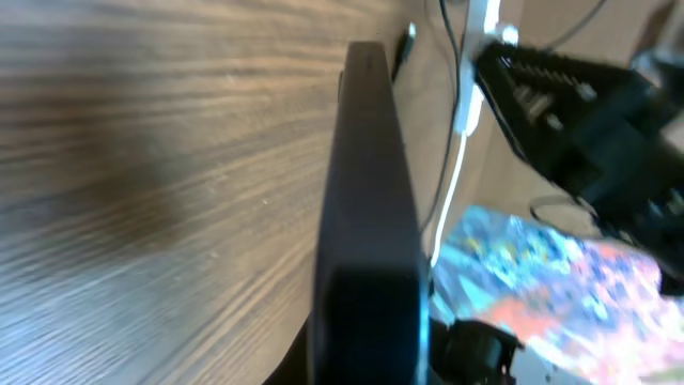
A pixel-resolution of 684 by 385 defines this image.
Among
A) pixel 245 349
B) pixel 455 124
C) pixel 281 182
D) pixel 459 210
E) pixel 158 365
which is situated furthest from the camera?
pixel 459 210

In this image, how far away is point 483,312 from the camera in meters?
1.039

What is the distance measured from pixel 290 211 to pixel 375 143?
167mm

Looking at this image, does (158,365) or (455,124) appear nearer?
(158,365)

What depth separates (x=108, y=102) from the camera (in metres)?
0.121

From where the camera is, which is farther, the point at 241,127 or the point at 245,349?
the point at 241,127

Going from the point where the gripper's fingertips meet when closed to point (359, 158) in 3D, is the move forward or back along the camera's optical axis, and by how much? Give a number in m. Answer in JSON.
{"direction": "back", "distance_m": 0.026}

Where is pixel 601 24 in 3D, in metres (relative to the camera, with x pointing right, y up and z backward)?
(0.511, 0.335, -0.680)

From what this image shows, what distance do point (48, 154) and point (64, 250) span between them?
3.6cm

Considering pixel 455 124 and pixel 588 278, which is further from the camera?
pixel 588 278

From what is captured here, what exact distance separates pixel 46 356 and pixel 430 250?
1.887 ft

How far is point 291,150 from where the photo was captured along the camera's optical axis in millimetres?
216

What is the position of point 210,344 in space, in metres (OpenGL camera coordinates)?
(-0.079, -0.090, -0.204)

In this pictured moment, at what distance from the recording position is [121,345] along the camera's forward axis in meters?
0.154

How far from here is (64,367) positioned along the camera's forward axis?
0.136 m

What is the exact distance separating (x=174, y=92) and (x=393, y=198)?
0.120 m

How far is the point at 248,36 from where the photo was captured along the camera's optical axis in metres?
0.164

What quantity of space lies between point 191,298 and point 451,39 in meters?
0.365

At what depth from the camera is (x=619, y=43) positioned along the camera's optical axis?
0.675m

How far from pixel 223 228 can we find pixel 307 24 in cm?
12.2

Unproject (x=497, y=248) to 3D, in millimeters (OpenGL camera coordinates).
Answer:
(424, -151, -949)

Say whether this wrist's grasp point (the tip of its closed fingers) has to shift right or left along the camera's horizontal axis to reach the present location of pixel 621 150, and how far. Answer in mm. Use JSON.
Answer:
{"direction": "right", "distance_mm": 156}

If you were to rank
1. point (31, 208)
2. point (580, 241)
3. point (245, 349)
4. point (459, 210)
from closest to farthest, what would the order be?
point (245, 349), point (31, 208), point (459, 210), point (580, 241)

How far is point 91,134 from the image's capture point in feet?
0.392

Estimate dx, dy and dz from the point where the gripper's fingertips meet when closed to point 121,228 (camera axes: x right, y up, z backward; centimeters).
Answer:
(-8.8, 2.0, -4.3)

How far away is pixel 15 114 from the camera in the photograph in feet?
0.334

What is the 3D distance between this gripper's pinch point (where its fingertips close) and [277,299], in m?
0.170
